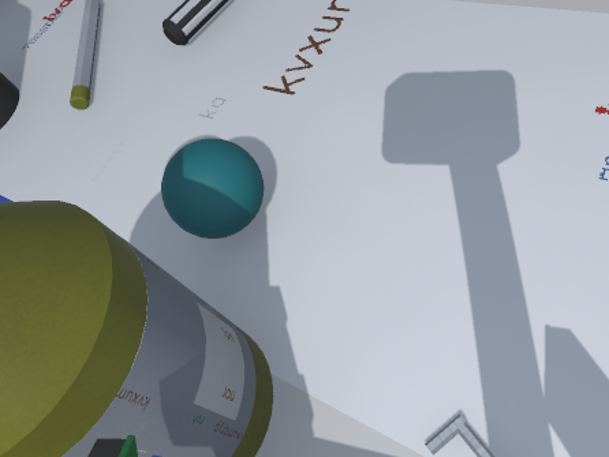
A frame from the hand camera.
Question: Find the distance between pixel (x=103, y=302) and the camera. Tell me briefly.
Answer: About 10 cm from the camera.

Question: In this picture, how far from the camera is the bottle at pixel (x=55, y=355)? Tell me briefly.
Answer: It's 10 cm away.

Question: The bottle at pixel (x=55, y=355) is how far from the ball at pixel (x=212, y=188)? Tell me briefly.
Answer: Close to 10 cm.

Question: So how far away from us is the ball at pixel (x=212, y=188) in this picture? Tell me briefly.
Answer: That's 18 cm.

